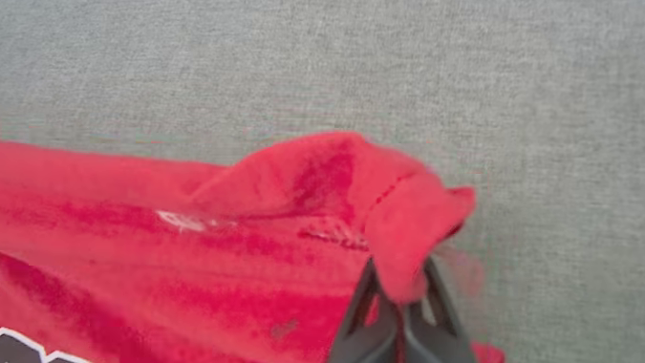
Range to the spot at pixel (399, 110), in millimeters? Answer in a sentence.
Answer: Along the camera's viewing axis, the spot at pixel (399, 110) is 187 millimeters out.
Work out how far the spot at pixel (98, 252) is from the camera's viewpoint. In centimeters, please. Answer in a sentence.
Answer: The z-distance from the camera to the spot at pixel (98, 252) is 21.0 centimeters.
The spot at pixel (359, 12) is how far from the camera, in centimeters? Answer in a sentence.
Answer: The camera is separated from the spot at pixel (359, 12) by 21.4 centimeters.
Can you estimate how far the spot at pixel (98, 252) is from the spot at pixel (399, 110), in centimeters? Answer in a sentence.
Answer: The distance separating the spot at pixel (399, 110) and the spot at pixel (98, 252) is roughly 14.0 centimeters.
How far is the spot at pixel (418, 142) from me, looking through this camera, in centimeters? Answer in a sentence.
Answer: The spot at pixel (418, 142) appears at a camera distance of 17.9 centimeters.
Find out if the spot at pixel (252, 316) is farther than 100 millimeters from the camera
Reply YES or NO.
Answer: YES
